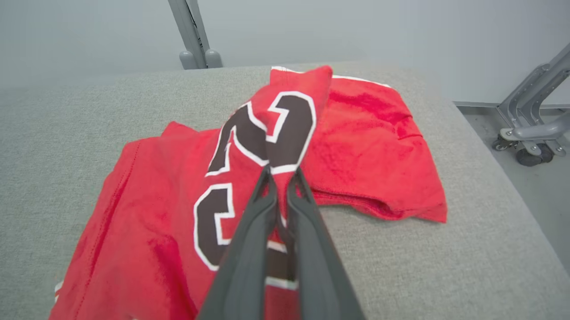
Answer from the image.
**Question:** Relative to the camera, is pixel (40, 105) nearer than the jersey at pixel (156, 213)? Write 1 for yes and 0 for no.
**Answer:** 0

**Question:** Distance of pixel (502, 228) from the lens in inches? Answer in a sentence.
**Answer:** It's about 7.6 inches away.

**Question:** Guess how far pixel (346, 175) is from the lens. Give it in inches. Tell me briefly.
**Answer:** Estimated at 7.2 inches.

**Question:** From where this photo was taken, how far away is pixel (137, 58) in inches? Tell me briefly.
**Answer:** Close to 23.0 inches.

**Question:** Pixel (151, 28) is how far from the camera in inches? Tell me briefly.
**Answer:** 20.8 inches or so.

